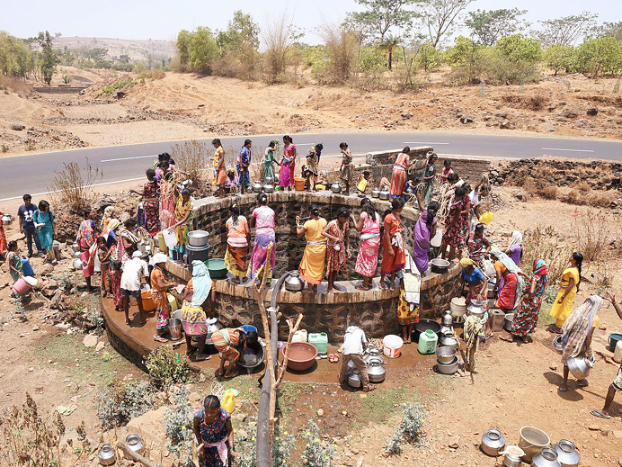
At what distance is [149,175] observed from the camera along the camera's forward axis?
9293mm

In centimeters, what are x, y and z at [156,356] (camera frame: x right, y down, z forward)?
(-226, 181, 647)

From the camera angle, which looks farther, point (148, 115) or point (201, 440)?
point (148, 115)

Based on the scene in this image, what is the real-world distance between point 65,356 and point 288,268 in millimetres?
6043

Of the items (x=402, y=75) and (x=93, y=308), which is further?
(x=402, y=75)

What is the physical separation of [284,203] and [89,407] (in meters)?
6.57

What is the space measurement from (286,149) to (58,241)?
6268mm

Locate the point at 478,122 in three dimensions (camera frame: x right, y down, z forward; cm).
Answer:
(926, -612, 2479)

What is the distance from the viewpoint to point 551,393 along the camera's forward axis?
632 centimetres

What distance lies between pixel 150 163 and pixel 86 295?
8.64 meters

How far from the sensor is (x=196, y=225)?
31.7 ft

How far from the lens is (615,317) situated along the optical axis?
8784mm

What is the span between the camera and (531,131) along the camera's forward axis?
2371cm

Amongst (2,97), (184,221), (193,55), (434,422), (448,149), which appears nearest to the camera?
(434,422)

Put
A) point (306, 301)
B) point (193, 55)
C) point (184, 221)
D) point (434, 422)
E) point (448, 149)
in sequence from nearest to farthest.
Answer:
1. point (434, 422)
2. point (306, 301)
3. point (184, 221)
4. point (448, 149)
5. point (193, 55)

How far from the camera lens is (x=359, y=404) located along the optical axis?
6099 mm

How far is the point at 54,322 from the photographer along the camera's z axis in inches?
335

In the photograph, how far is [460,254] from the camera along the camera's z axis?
8.77 meters

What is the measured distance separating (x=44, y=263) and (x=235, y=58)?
3316cm

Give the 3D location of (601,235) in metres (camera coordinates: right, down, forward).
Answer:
(8.31, 0.05, 12.89)

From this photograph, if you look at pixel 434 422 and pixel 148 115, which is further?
pixel 148 115

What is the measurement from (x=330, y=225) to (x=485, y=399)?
3.35 metres

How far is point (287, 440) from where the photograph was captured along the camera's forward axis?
205 inches
